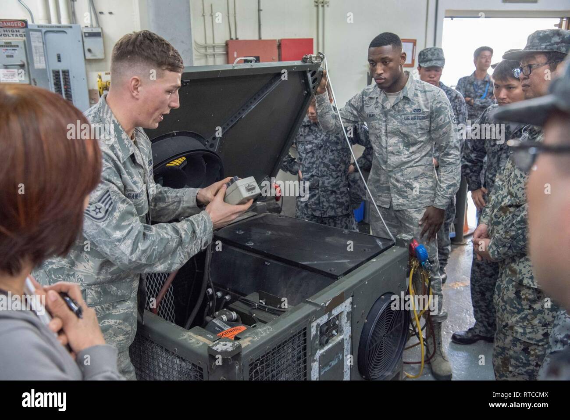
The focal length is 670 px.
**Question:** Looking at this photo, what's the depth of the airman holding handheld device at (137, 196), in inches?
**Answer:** approximately 78.5 in

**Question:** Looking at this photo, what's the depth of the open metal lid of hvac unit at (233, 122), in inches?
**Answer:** approximately 93.5 in

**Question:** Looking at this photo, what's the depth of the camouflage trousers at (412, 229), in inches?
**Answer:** approximately 121.4 in

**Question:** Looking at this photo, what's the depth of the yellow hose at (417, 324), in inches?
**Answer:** approximately 99.7 in

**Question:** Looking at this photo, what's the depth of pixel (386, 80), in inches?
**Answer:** approximately 116.9 in

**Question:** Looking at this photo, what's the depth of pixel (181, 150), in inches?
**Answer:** approximately 86.7 in

